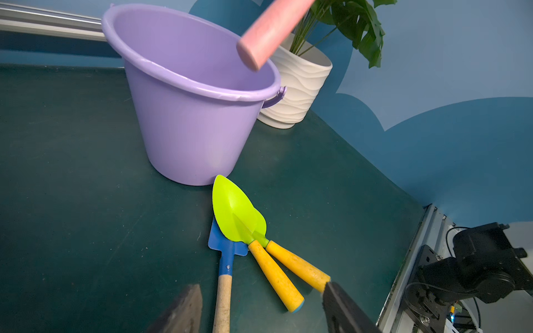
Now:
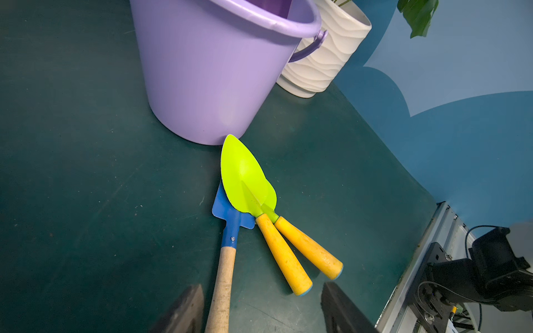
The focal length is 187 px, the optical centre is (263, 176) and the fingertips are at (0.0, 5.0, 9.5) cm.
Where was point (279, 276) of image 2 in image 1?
[274, 296]
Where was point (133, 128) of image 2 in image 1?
[136, 181]
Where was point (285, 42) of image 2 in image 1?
[252, 103]
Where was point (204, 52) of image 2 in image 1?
[189, 121]
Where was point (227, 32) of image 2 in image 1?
[204, 107]
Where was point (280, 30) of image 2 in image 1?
[245, 100]
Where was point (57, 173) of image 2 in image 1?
[75, 230]
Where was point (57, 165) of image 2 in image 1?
[75, 222]
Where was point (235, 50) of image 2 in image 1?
[212, 117]
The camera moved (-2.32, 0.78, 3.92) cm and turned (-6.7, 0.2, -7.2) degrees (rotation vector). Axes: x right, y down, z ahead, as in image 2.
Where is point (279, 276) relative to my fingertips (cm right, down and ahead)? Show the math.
Same point in image 1: (274, 296)
Lens distortion: small
Corrected for the turn = (274, 296) rotated by (6.7, -0.2, 7.2) degrees = (260, 268)
Shift in x = 260 - 279 = -19 px
Pixels from centre = 260 - 263 = -3 px
Depth = (focal length * move right - pixels from centre * move ahead) / shift = (187 * (-2.32) - (-3) * 3.92) / (-19) = (-433.84 - (-11.76)) / (-19) = -422.08 / (-19) = 22.2 cm
Right of the camera ≈ 1.9 cm
Down from the camera ≈ 11.1 cm
Offset = (right, down, depth) - fingertips = (1.9, 11.1, 22.2) - (0.0, 5.0, 9.5) = (1.9, 6.1, 12.7) cm
Is that point where the fingertips would close? no
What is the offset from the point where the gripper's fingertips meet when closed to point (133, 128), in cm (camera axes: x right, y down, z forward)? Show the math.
Same point in image 1: (136, 181)
Lens distortion: small, but non-square pixels can throw off triangulation
Depth by eye ≈ 23.7 cm
Right of the camera ≈ -16.5 cm
Down from the camera ≈ -5.8 cm
Offset = (right, down, depth) - fingertips = (-16.5, -5.8, 23.7) - (0.0, 5.0, 9.5) = (-16.5, -10.8, 14.2) cm
Is that point where the fingertips would close? no
